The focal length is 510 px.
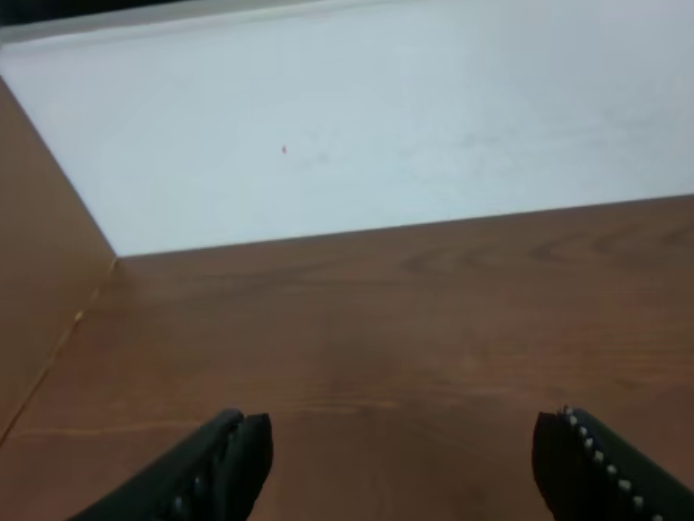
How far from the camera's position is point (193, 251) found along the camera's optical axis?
93.1 cm

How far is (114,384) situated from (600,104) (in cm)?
79.0

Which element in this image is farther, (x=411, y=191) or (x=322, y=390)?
(x=411, y=191)

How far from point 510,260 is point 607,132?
0.794 feet

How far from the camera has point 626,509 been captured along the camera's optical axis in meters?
0.068

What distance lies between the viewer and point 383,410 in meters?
0.607

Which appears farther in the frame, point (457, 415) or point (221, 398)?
point (221, 398)

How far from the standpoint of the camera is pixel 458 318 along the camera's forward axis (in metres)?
0.689

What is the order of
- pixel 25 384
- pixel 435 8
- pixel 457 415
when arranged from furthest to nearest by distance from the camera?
pixel 25 384, pixel 435 8, pixel 457 415

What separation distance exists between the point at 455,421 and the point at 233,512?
523mm

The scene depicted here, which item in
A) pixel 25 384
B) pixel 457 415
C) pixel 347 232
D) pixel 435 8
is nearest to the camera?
pixel 457 415

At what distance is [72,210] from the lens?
33.77 inches

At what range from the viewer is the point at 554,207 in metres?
0.817

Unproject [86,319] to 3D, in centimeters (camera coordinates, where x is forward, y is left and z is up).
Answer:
(84.7, 40.6, -9.3)

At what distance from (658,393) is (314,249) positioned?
0.548m

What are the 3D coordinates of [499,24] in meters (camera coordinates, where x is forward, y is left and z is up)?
(0.644, -0.200, 0.310)

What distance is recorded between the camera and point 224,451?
0.089 metres

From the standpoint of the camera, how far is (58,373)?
0.769 metres

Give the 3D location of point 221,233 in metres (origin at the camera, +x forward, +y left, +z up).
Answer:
(0.906, 0.214, 0.046)

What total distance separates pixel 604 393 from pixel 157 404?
55.8 cm

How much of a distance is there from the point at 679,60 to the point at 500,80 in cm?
24.7

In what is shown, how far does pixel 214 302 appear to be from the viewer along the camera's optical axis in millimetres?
815

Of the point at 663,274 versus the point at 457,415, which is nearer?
the point at 457,415
